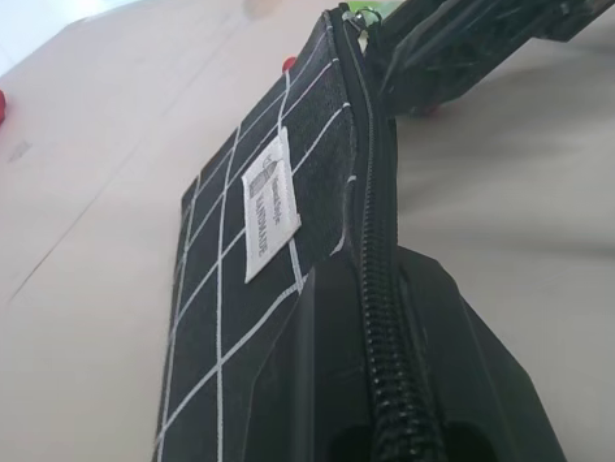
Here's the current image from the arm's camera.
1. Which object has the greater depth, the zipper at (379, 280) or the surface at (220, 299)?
The surface at (220, 299).
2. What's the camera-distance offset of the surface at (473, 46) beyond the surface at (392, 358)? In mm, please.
119 millimeters.
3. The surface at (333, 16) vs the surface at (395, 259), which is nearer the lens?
The surface at (395, 259).
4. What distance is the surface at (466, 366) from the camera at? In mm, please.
63 millimeters.
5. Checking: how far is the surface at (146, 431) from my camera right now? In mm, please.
177 millimeters.
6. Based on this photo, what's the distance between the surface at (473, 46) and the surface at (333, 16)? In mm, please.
51 millimeters.
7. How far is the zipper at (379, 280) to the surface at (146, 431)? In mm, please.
138 millimeters.
